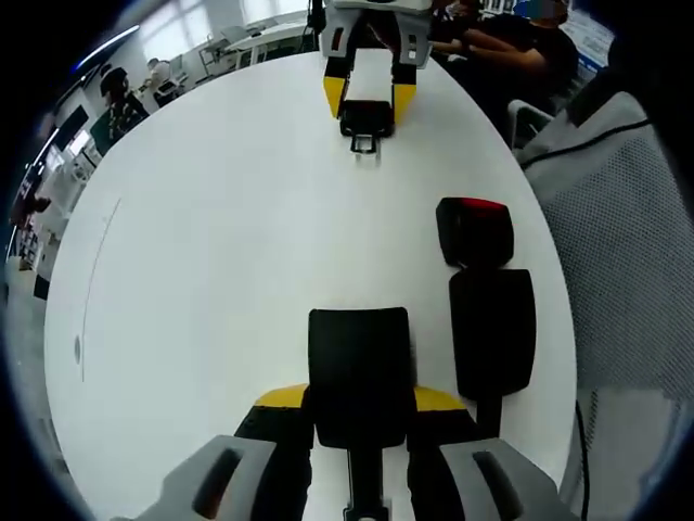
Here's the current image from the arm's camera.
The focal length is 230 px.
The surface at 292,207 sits 16.7 cm from the camera.
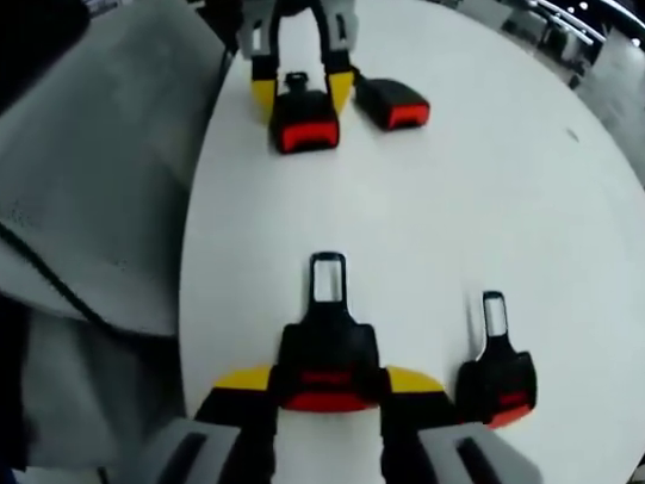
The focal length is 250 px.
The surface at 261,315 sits 14.1 cm from the camera.
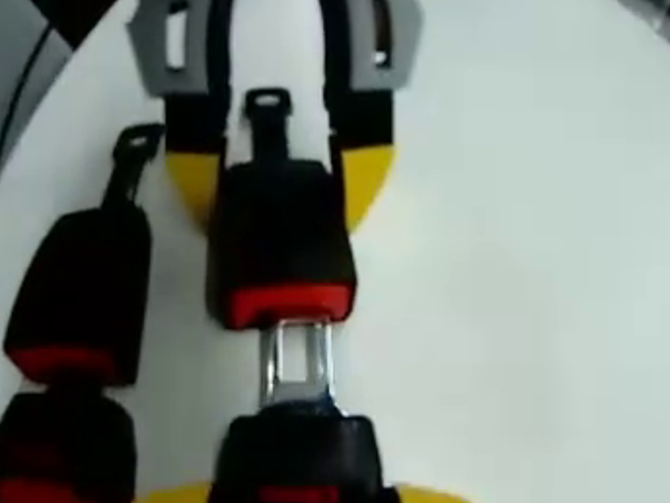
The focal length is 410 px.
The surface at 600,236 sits 21.2 cm from the camera.
